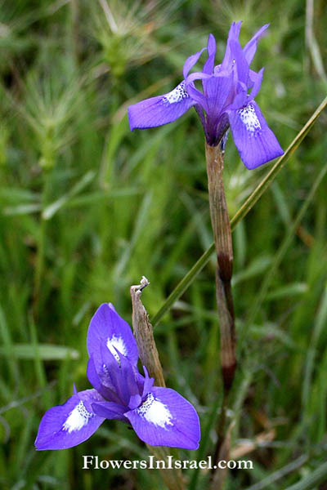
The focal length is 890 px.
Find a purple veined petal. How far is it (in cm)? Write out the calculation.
Position in the image: (166, 420)
Edge pixels: (135, 408), (199, 434)
Span in the image = sqrt((199 - 135)**2 + (434 - 408)**2) = 69 px
Actual span ~ 2.0 cm
Depth = focal length * actual span / span in the image = 890 * 2.0 / 69 = 25.8 cm
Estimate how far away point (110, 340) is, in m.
0.278
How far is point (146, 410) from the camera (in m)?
0.262
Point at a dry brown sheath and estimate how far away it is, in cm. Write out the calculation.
Position in the image: (222, 260)
Edge pixels: (215, 148), (230, 388)
Span in the image = sqrt((230 - 215)**2 + (388 - 148)**2) = 240 px
Actual span ~ 7.8 cm
Depth = focal length * actual span / span in the image = 890 * 7.8 / 240 = 28.9 cm
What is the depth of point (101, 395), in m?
0.279
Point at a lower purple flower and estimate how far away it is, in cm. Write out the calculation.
Position in the image: (118, 395)
Edge pixels: (89, 380), (199, 426)
Span in the image = sqrt((199 - 89)**2 + (426 - 380)**2) = 119 px
Actual span ~ 3.6 cm
Depth = focal length * actual span / span in the image = 890 * 3.6 / 119 = 26.9 cm
